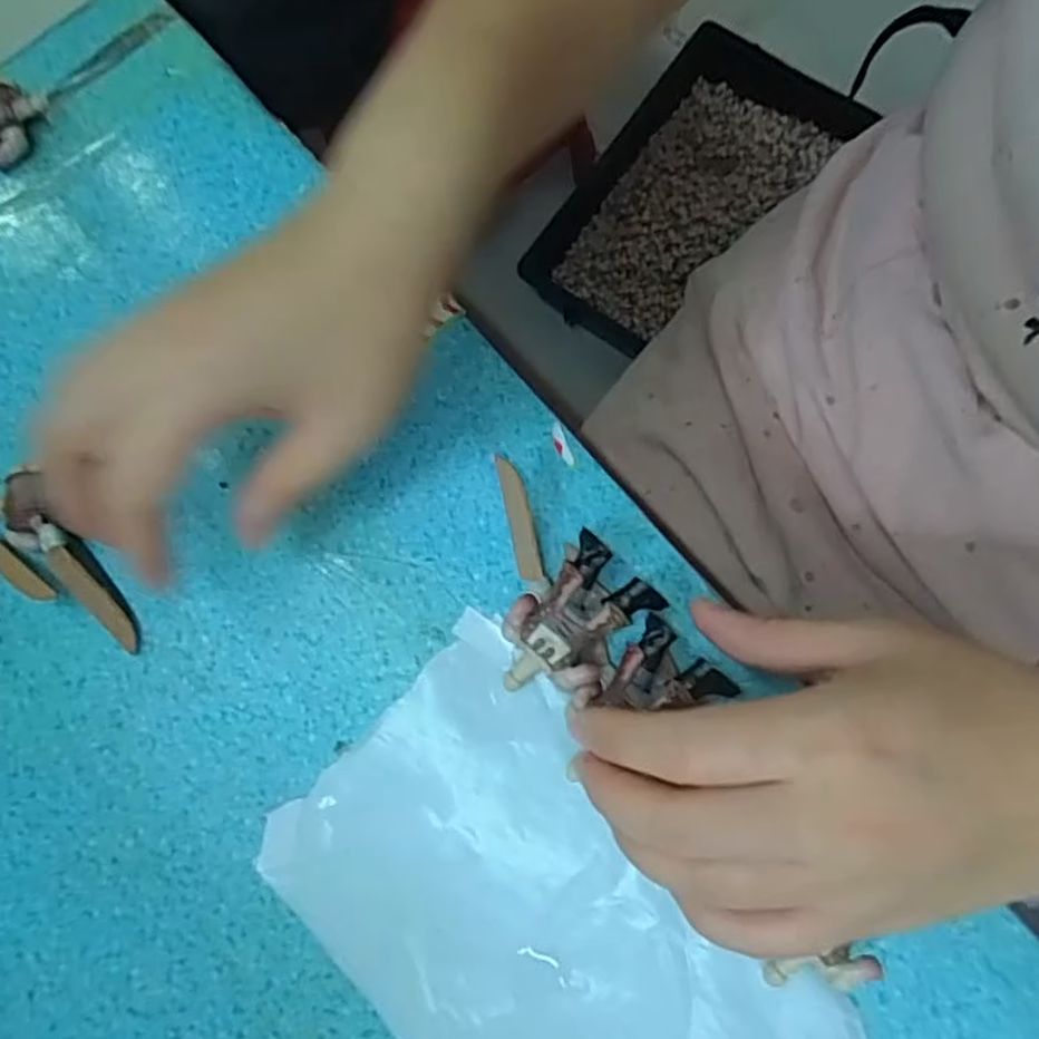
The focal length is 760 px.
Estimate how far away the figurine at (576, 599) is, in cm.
26.7
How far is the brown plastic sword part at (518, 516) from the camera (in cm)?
28.1
